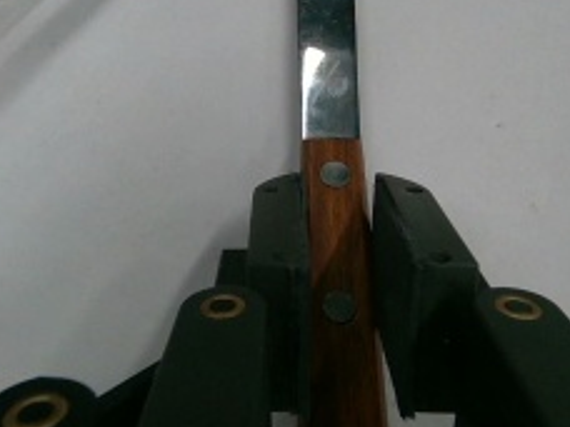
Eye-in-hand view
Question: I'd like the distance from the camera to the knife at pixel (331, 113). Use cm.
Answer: 10.6 centimeters.

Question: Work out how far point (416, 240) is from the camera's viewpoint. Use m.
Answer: 0.076 meters.

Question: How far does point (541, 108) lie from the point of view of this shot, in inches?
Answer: 5.1 inches.

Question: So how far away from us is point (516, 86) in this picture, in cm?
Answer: 13.3 centimeters.

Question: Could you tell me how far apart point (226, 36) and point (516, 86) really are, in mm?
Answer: 75 millimeters.

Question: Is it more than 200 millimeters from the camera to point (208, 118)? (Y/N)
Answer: N.

